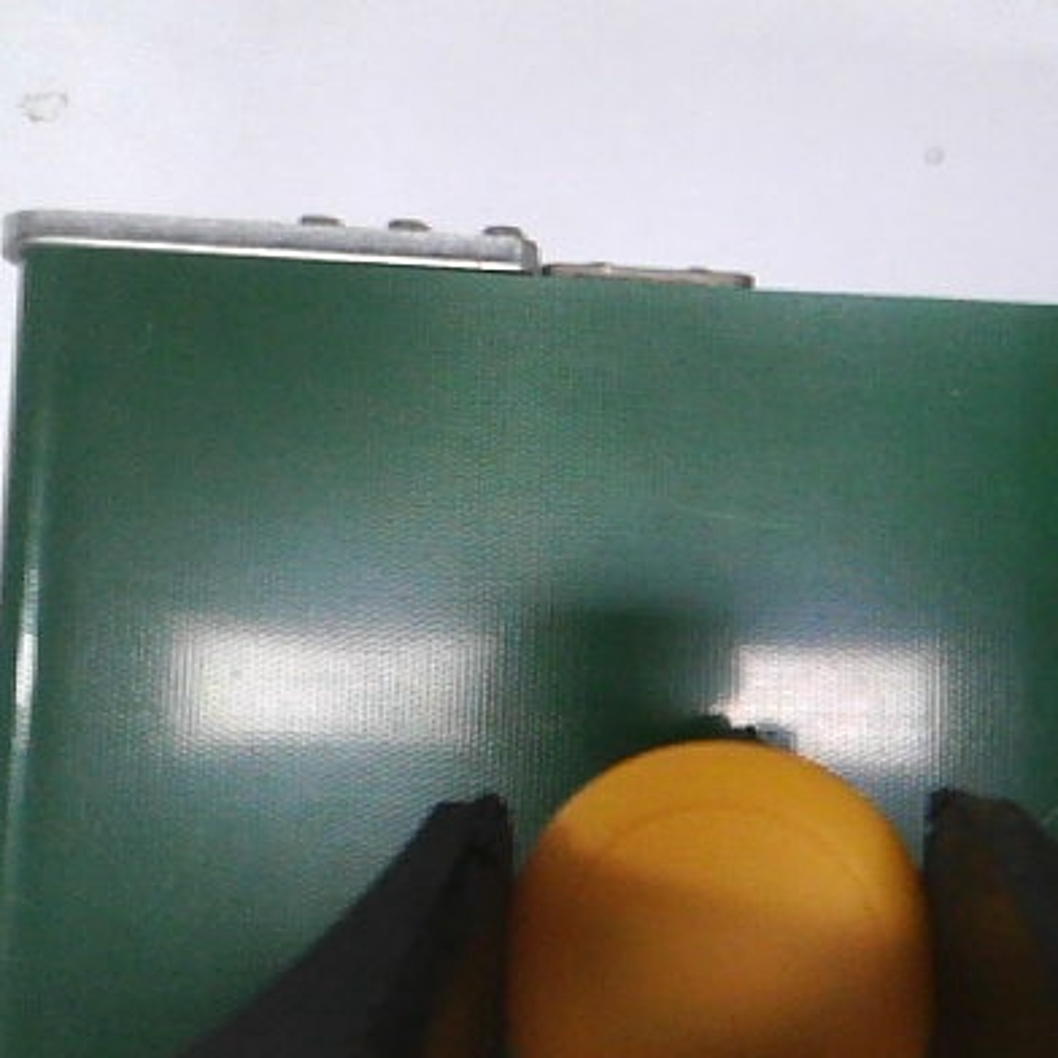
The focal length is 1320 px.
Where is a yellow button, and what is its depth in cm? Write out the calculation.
Pixel: (721, 997)
Edge pixels: (511, 975), (929, 975)
Size in pixels = 929 − 511 = 418 px
Real size ≈ 3.8 cm
Depth = focal length × real size ÷ size in pixels = 1320 × 3.8 ÷ 418 = 12.0 cm
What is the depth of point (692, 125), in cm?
27.5
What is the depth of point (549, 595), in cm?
19.7
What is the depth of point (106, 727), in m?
0.19
